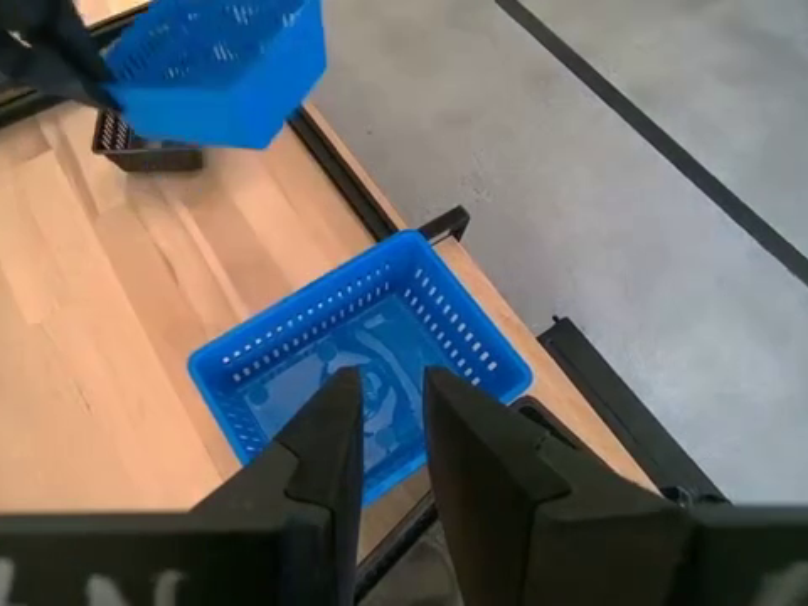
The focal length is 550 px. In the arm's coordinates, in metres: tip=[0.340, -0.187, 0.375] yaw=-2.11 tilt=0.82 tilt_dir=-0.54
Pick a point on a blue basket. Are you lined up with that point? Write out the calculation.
Blue basket: pixel (214, 59)
Where the gripper would land, going straight down: (351, 528)
Error right in the picture ≈ -0.110 m
Error up in the picture ≈ 0.333 m
Picture right, in the arm's axes = (cos(yaw), sin(yaw)) = (cos(-2.11), sin(-2.11)) = (-0.513, -0.858)
Picture up, in the arm's axes = (-sin(yaw), cos(yaw)) = (0.858, -0.513)
Move = error right · picture right + error up · picture up = -0.110 · (-0.513, -0.858) + 0.333 · (0.858, -0.513) = (0.342, -0.076) m
New position = tip + move = (0.340, -0.187) + (0.342, -0.076) = (0.682, -0.263) m
Distance to move = √(0.342² + (-0.076)²) = 0.350 m
Lined up (within 0.02 m)? 0.350 ≥ 0.02, so no
